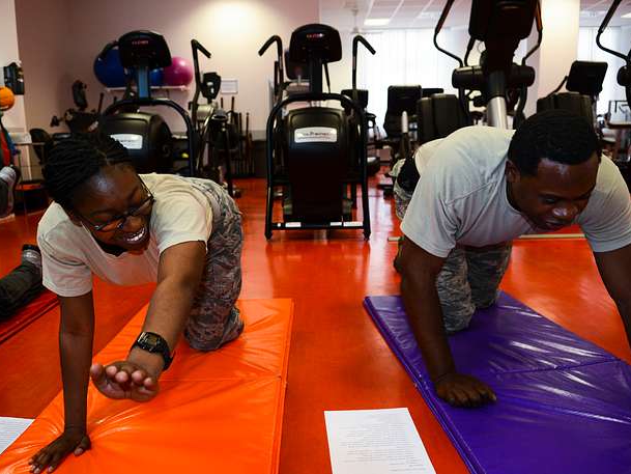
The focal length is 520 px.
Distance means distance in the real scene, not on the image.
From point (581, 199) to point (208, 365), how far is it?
4.15 feet

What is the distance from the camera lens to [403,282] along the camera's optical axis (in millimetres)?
1572

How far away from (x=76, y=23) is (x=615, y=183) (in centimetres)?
978

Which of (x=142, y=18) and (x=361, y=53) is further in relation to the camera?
(x=361, y=53)

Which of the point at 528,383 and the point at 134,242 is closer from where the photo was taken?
the point at 134,242

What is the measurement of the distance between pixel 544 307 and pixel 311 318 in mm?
1123

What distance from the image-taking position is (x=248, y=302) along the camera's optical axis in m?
2.45

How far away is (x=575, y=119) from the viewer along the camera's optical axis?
48.7 inches

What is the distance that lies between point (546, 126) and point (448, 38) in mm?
12670

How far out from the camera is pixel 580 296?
2633 mm

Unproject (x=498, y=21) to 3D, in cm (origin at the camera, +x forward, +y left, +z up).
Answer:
(293, -104, 122)

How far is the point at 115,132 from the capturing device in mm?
3856

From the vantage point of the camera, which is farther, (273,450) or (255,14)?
(255,14)

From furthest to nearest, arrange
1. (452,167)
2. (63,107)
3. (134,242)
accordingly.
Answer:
1. (63,107)
2. (452,167)
3. (134,242)

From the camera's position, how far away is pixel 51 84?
27.4 ft

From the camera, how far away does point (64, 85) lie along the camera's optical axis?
346 inches

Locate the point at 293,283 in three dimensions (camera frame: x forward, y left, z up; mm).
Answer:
(2961, 124, -266)

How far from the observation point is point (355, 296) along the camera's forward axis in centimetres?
273

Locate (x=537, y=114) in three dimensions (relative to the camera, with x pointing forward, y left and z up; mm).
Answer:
(1293, -557, 307)

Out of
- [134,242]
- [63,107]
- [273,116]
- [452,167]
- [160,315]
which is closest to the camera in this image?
[160,315]

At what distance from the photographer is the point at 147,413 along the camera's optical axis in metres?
1.49

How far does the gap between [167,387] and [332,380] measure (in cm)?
56

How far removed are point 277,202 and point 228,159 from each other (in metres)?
0.85
